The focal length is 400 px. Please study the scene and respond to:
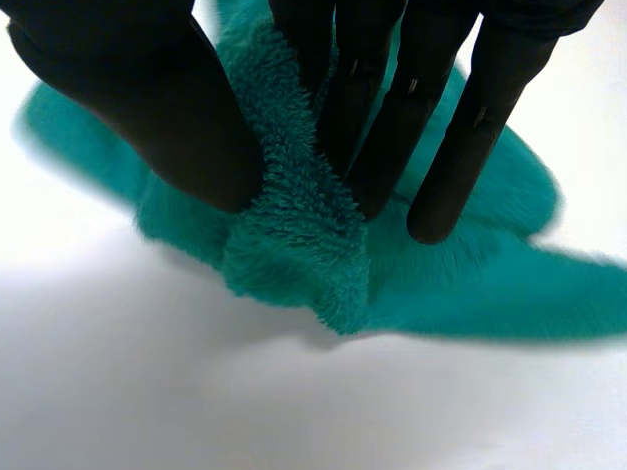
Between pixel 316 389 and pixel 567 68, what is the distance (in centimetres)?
38.6

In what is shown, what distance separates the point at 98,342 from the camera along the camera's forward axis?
180 millimetres

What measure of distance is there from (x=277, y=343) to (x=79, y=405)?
0.300 feet

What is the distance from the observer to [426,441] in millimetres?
196

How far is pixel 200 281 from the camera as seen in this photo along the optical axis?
196 mm

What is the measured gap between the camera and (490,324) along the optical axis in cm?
22.6

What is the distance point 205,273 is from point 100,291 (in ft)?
0.16

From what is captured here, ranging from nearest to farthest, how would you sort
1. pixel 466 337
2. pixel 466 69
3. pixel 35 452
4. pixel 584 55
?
1. pixel 35 452
2. pixel 466 337
3. pixel 466 69
4. pixel 584 55

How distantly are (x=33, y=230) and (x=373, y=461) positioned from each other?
19.7 cm

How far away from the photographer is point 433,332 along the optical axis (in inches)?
8.49

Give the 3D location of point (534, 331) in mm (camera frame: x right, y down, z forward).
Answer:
(135, 59, 242)

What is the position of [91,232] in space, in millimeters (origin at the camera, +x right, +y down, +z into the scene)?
(-109, -1, 192)

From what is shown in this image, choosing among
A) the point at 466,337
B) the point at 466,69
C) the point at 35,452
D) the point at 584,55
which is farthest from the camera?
the point at 584,55

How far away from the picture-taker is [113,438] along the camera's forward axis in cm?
17.1

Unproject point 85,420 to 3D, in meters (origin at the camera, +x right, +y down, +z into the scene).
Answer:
(-0.100, 0.081, 0.171)

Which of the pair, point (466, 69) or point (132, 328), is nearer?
point (132, 328)

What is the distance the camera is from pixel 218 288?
0.20 meters

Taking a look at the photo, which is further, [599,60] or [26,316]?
[599,60]

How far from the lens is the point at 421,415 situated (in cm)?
20.0

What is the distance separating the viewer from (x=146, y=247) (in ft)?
0.64

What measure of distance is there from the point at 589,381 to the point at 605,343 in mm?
34

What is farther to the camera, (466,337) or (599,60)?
(599,60)

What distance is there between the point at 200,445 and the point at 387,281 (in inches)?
4.63
